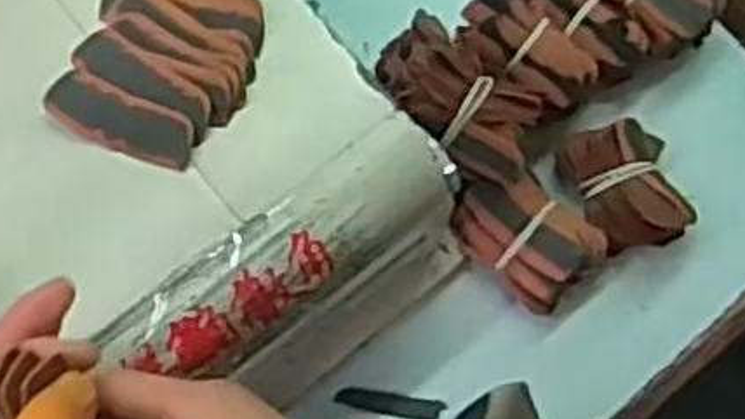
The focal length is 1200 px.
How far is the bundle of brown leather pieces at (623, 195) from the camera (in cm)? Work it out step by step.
Edges: (591, 127), (649, 248)
Real span ≈ 7.4 cm
Span in pixels = √((649 − 591)² + (248 − 127)²) = 134 px
Distance from the camera = focal length × real span / span in pixels = 1200 × 7.4 / 134 = 66.3 cm
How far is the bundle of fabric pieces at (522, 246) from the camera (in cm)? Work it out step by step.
Edges: (469, 182), (579, 286)
Real span ≈ 8.3 cm
Span in pixels = √((579 − 469)² + (286 − 182)²) = 151 px
Distance from the camera = focal length × real span / span in pixels = 1200 × 8.3 / 151 = 66.0 cm
